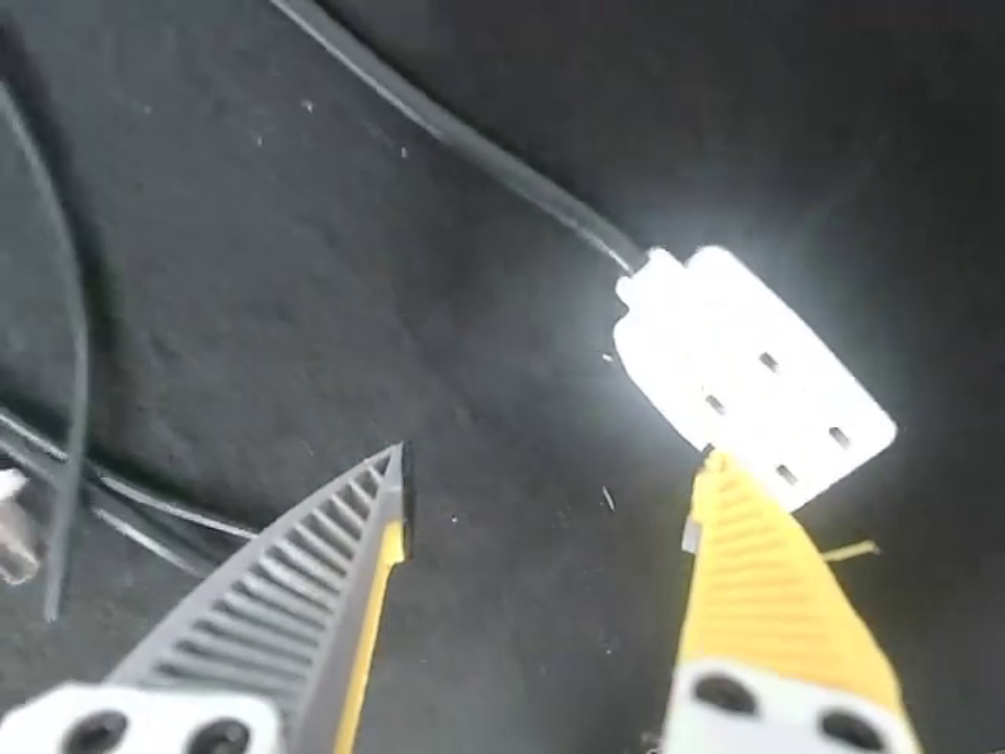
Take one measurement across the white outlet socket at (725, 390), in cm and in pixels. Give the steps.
Physical span: about 3.3 cm
Edges: (681, 435), (799, 317)
Span in pixels = sqrt((799 - 681)^2 + (435 - 317)^2) = 167 px
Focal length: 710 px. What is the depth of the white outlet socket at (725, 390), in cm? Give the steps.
Distance from the camera = focal length * physical span / span in pixels = 710 * 3.3 / 167 = 14.0 cm
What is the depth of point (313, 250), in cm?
13.2
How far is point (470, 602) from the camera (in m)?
0.17
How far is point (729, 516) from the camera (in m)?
0.11
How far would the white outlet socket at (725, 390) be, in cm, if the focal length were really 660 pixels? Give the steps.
Distance from the camera = focal length * physical span / span in pixels = 660 * 3.3 / 167 = 13.0 cm
